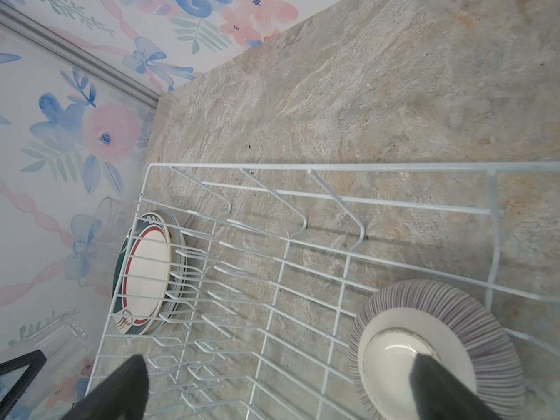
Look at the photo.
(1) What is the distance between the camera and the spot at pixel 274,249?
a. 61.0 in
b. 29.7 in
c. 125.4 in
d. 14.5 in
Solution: d
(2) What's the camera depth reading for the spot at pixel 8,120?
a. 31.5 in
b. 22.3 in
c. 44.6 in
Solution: b
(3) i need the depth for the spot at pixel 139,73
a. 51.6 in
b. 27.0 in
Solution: b
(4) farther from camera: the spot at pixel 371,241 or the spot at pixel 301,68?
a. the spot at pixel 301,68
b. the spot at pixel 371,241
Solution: a
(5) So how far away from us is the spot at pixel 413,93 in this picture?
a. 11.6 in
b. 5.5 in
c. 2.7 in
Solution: a
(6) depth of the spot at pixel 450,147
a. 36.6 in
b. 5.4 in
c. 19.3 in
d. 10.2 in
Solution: d
